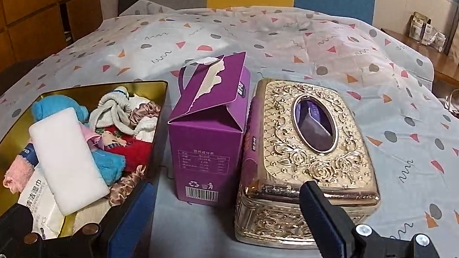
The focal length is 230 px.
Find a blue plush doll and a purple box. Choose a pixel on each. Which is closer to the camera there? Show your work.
Blue plush doll: pixel (51, 104), depth ~ 21.6 cm
Purple box: pixel (207, 119), depth ~ 17.8 cm
Comparison: 17.8 < 21.6
Closer to the camera: purple box
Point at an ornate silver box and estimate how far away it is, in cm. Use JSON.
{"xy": [302, 134], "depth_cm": 19.3}
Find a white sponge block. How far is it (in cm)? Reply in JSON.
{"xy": [74, 178], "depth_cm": 17.7}
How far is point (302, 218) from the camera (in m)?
0.164
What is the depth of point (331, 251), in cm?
6.8
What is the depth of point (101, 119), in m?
0.272
